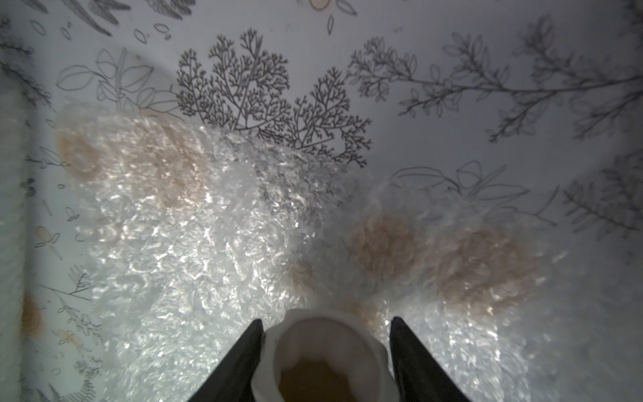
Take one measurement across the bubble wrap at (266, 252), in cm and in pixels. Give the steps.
Real size ≈ 22.9 cm
Edge pixels: (87, 252), (557, 253)
Size in pixels = √((557 - 87)² + (253 - 252)²) = 470 px
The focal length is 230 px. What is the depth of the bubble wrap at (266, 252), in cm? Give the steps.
Distance = focal length · real size / size in pixels = 230 · 22.9 / 470 = 11.2 cm
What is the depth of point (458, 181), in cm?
8.5
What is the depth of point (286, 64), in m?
0.083
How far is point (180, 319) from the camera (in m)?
0.132
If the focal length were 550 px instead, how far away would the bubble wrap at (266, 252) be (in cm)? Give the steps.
Distance = focal length · real size / size in pixels = 550 · 22.9 / 470 = 26.8 cm
